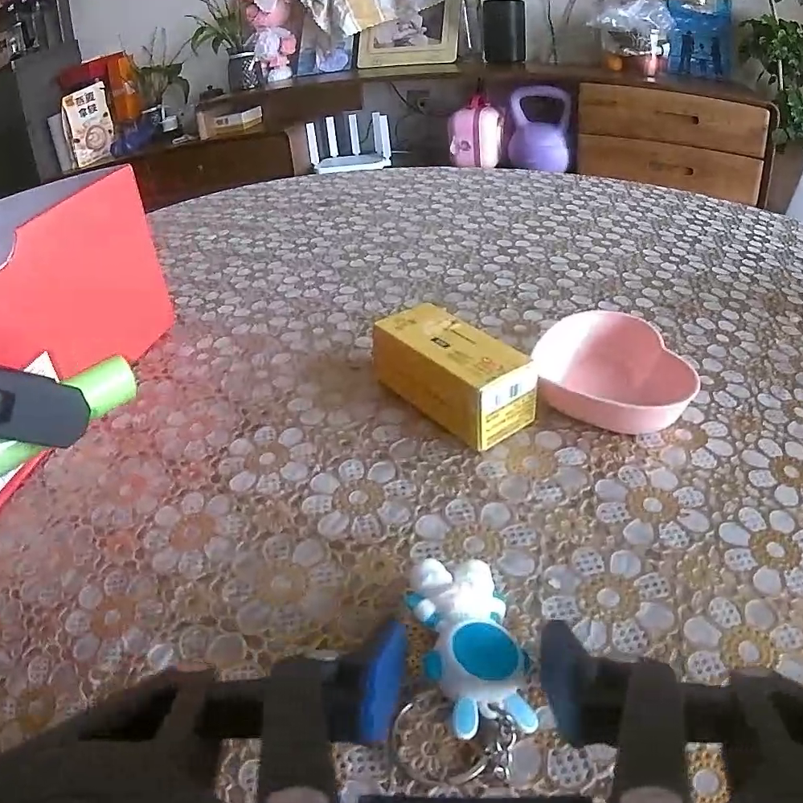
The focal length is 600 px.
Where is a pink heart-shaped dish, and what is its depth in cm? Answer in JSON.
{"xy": [615, 382], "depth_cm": 26.3}
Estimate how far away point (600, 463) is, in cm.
23.1
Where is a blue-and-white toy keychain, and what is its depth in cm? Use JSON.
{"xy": [478, 643], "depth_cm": 14.2}
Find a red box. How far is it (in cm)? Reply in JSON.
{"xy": [48, 281], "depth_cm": 22.5}
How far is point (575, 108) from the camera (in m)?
1.318
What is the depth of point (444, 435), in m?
0.244
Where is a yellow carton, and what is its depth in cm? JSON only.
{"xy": [454, 374], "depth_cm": 22.1}
